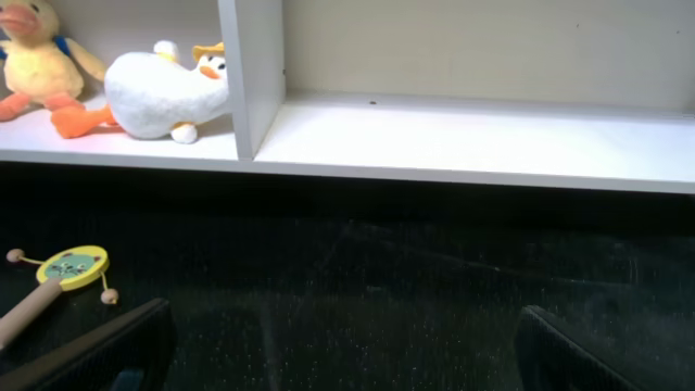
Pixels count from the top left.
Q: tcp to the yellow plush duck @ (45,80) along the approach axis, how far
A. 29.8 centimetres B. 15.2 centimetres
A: A
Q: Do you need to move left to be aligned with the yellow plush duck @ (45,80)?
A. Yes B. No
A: A
